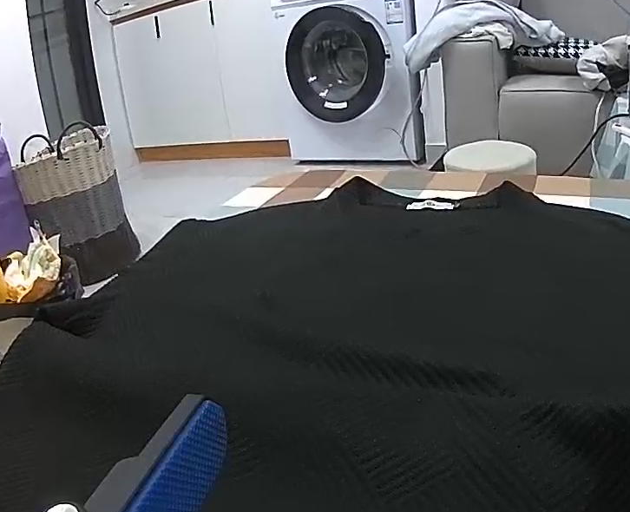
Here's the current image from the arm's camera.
The scene depth at point x=288, y=48 is 7.9 ft.
Seen from the camera, point x=502, y=155 lies at a depth of 5.3 ft.
From the lens, point x=148, y=225 is about 7.7 ft away.
